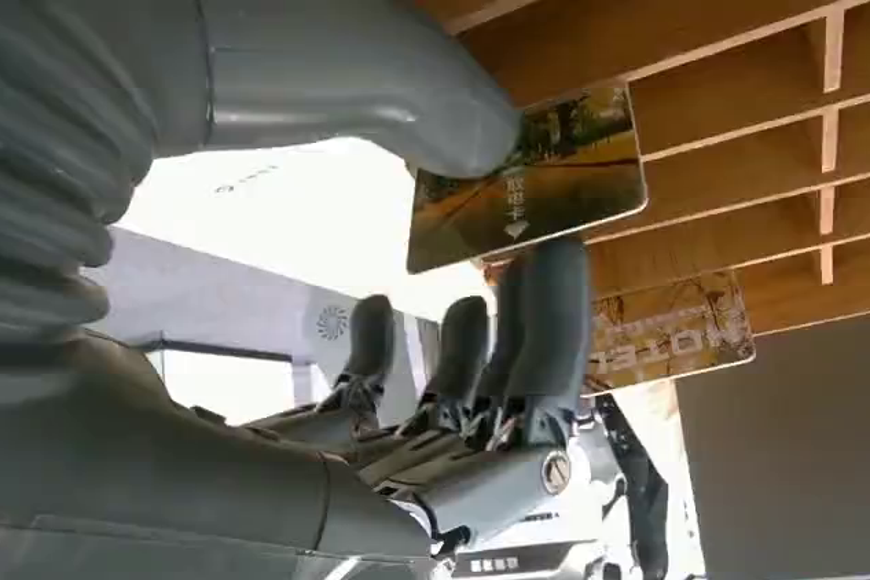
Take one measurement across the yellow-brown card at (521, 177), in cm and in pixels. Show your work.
True size: about 5.5 cm
Endpoints: (413, 208), (637, 144)
Size in the image = sqrt((637 - 413)^2 + (208 - 144)^2) = 233 px
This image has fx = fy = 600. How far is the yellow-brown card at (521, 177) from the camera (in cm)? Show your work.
Depth = focal length * true size / size in the image = 600 * 5.5 / 233 = 14.2 cm
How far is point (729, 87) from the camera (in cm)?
15.6
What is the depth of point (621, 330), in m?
0.20
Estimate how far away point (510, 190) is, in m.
0.14
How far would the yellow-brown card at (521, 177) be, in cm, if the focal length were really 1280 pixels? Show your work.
Depth = focal length * true size / size in the image = 1280 * 5.5 / 233 = 30.2 cm
